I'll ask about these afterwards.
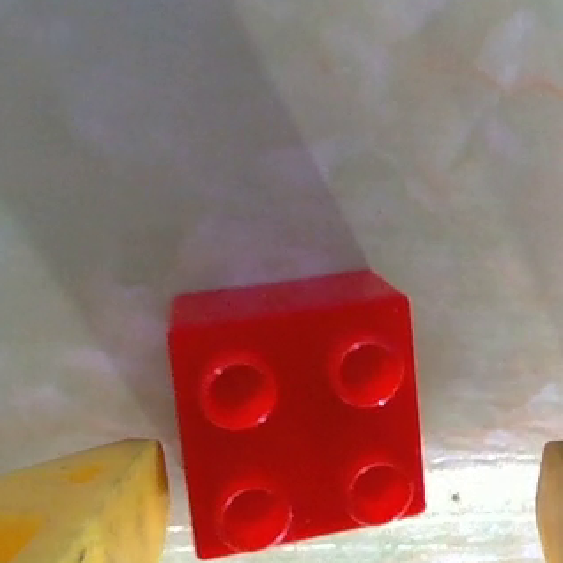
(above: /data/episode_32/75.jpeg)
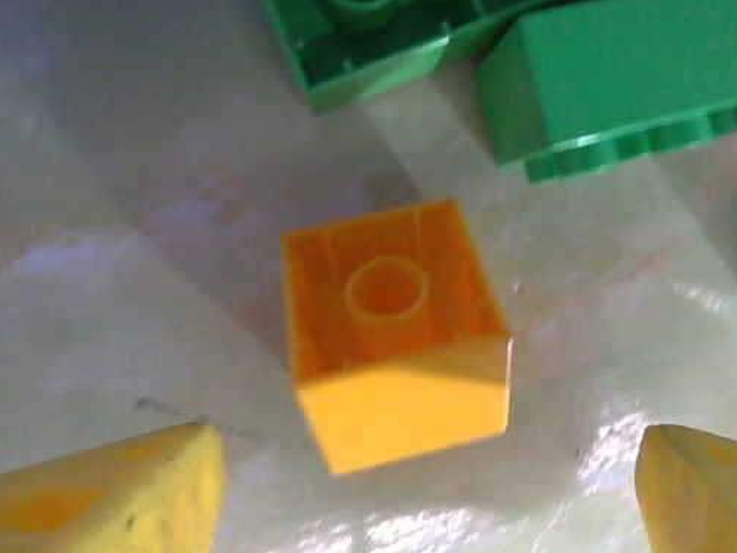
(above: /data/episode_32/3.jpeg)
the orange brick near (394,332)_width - 0.031 m
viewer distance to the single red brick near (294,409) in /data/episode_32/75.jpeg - 0.090 m
